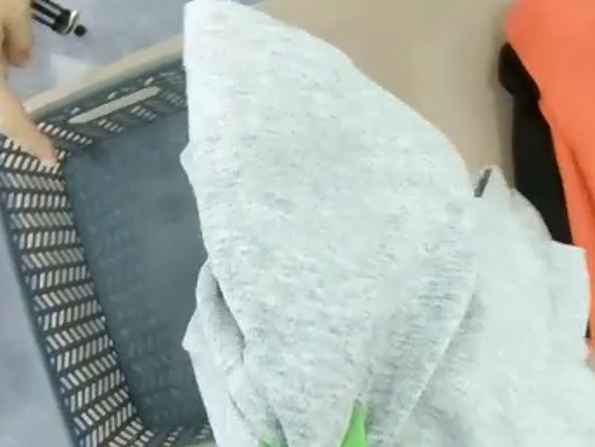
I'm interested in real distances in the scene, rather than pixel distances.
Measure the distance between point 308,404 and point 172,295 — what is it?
1.546 feet

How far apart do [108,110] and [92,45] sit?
3.755 feet

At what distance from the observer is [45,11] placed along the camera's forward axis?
134.1 cm

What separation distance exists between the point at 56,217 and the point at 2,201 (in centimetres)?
8.3

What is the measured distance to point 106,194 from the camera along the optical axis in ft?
1.902

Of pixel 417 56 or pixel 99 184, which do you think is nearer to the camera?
pixel 417 56

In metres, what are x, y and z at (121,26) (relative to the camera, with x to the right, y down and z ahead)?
(-0.448, -0.504, 1.505)

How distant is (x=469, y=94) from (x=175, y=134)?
271 millimetres

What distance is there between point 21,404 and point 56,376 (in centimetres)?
127.9

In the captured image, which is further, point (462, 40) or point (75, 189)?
point (75, 189)

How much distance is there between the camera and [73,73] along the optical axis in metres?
1.524

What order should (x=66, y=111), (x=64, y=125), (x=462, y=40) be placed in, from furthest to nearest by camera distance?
1. (x=462, y=40)
2. (x=64, y=125)
3. (x=66, y=111)

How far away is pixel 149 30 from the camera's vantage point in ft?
4.904

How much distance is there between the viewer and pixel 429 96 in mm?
544

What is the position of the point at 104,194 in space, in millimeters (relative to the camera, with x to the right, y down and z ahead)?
(-185, -28, 580)

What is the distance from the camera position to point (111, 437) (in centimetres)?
52.0

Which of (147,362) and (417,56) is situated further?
(147,362)

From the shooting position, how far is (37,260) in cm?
49.9

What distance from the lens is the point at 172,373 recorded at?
57.7 centimetres

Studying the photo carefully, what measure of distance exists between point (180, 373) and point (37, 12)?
1.109 m

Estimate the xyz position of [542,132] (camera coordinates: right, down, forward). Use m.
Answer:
(0.198, -0.075, 0.478)

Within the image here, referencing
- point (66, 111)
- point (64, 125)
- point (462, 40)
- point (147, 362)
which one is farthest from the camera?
point (147, 362)

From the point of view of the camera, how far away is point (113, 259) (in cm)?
58.1
